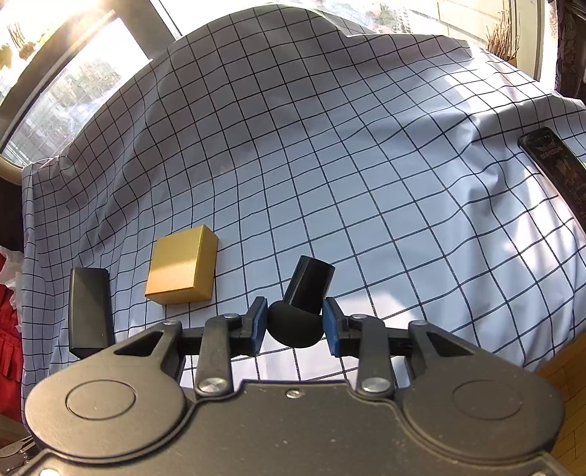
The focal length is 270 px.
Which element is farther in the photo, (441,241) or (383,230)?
(383,230)

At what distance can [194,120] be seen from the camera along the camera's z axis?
15.91 inches

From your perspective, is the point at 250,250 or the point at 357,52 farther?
the point at 357,52

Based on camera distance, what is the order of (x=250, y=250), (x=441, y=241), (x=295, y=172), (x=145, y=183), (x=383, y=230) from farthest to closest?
(x=145, y=183) > (x=295, y=172) > (x=250, y=250) > (x=383, y=230) > (x=441, y=241)

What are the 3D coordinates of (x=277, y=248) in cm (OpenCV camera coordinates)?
(-1.7, 1.2, 30.5)

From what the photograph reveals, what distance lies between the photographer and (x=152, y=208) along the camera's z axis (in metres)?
0.426

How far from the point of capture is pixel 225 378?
0.196 ft

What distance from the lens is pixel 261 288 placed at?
285 millimetres

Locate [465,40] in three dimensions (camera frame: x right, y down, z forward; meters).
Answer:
(0.310, -0.358, 0.328)

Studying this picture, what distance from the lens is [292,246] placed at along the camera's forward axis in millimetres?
299

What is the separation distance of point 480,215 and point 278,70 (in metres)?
0.353

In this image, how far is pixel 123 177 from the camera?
1.371 ft

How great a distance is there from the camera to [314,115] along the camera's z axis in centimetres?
39.2

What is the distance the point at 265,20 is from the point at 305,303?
44.4 cm

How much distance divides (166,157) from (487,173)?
47.0 centimetres

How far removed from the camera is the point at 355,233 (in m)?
0.278

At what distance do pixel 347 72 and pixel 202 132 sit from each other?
0.256m
